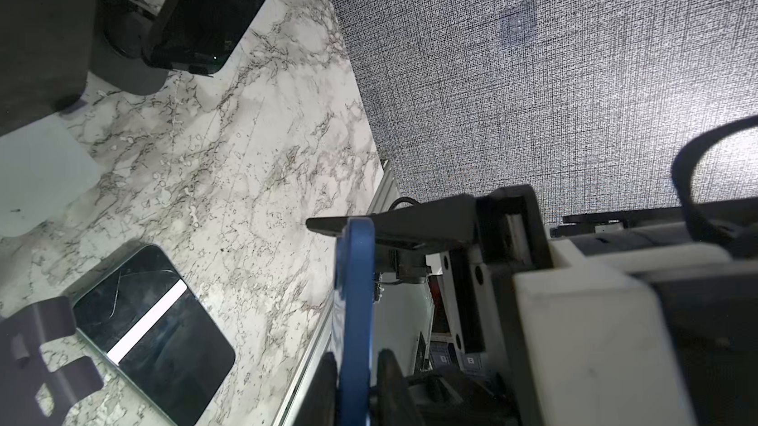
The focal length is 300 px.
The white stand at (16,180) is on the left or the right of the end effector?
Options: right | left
left
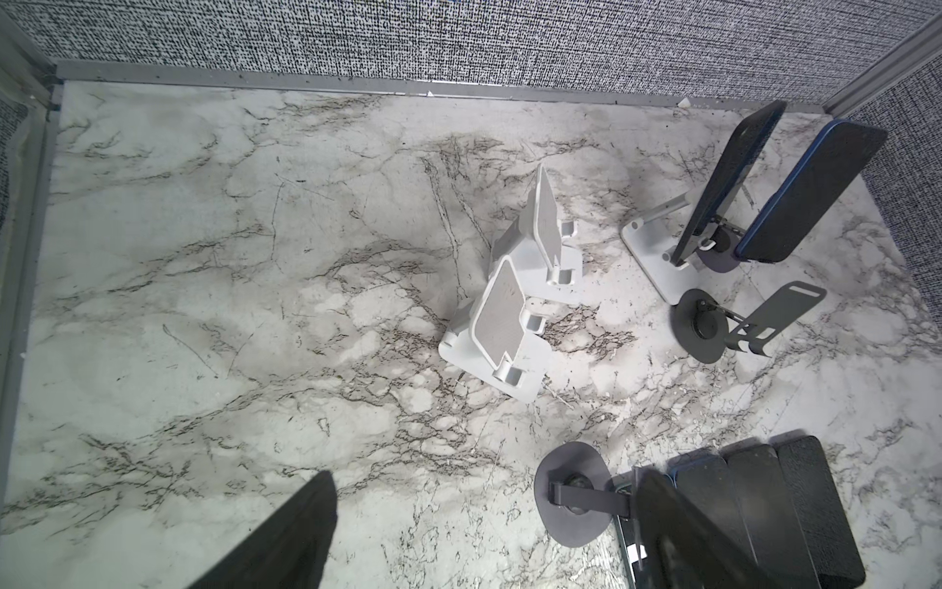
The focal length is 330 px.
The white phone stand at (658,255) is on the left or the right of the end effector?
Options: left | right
right
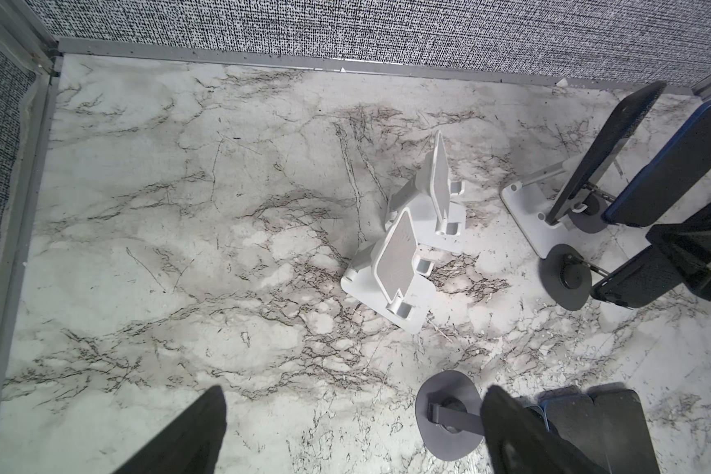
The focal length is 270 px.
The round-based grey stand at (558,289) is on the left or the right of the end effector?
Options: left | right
right
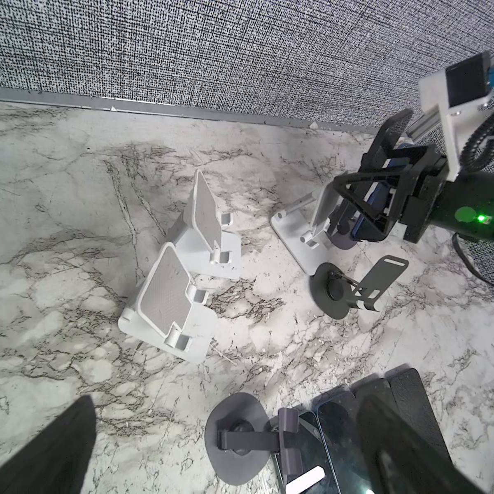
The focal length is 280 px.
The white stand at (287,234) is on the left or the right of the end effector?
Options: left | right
right
